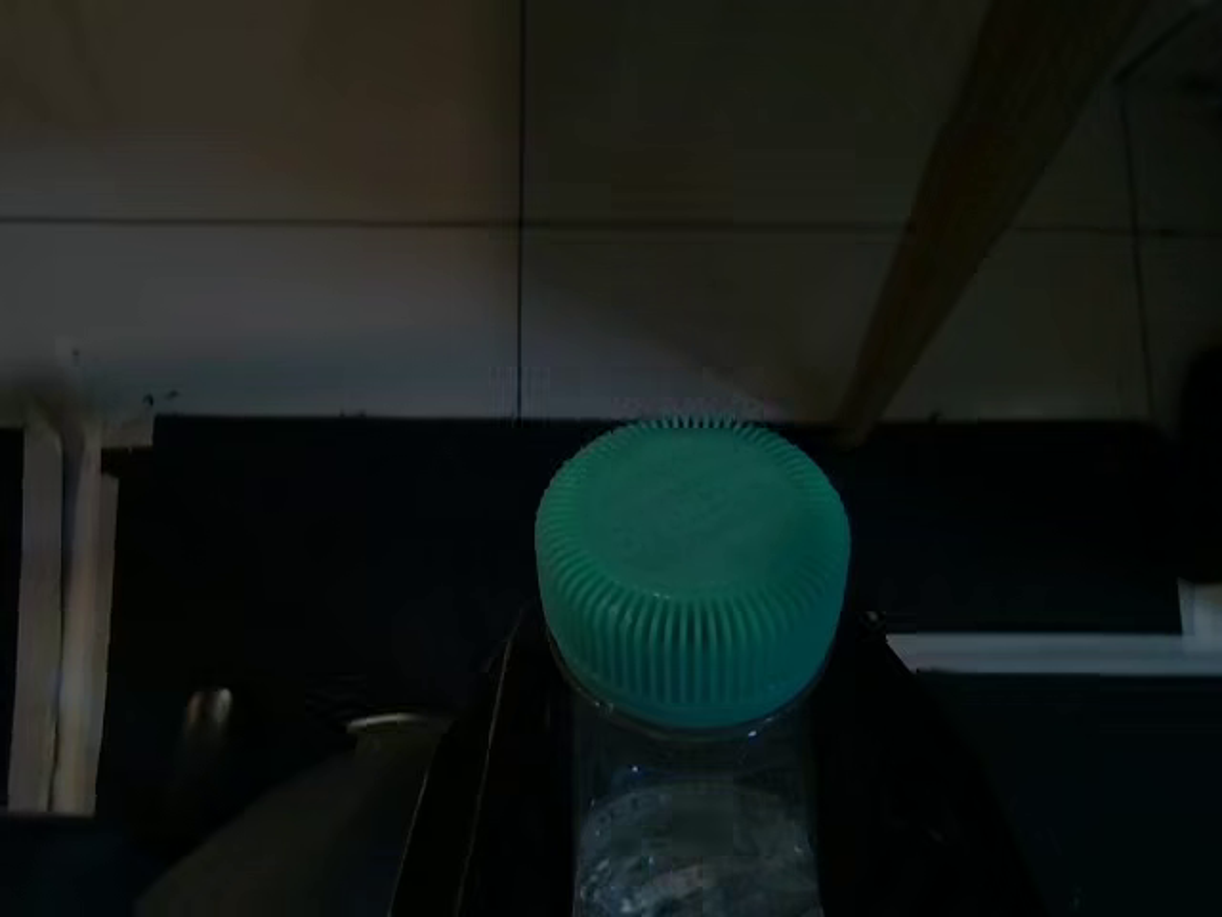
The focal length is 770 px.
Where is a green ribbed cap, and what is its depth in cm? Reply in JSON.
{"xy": [694, 535], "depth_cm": 6.4}
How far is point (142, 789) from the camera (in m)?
0.597
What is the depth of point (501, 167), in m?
0.675
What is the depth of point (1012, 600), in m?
0.607
